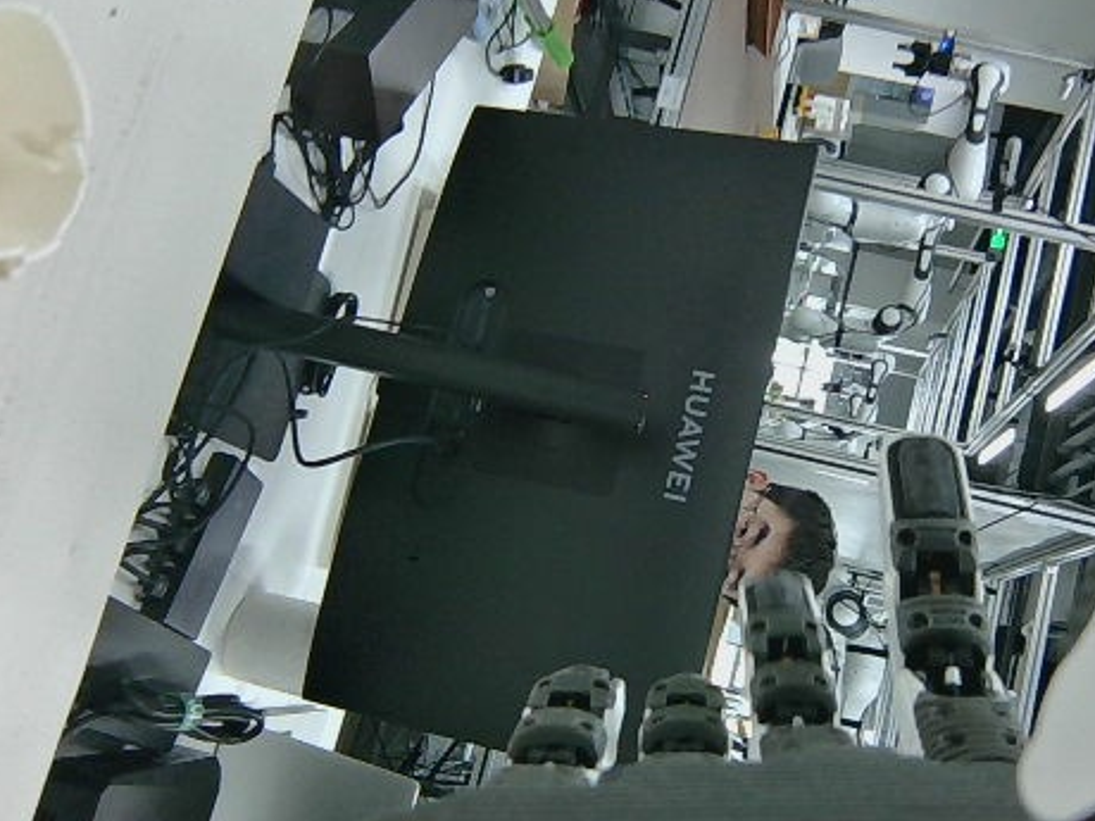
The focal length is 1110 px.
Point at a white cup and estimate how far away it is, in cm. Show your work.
Position in the image: (8, 132)
Edge pixels: (16, 3), (16, 272)
Apparent size = 272 - 3 = 269 px
Physical size ≈ 8.5 cm
Depth = focal length * physical size / apparent size = 1110 * 8.5 / 269 = 35.1 cm
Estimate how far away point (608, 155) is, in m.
0.913
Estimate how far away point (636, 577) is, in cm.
82.5
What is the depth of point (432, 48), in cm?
93.7
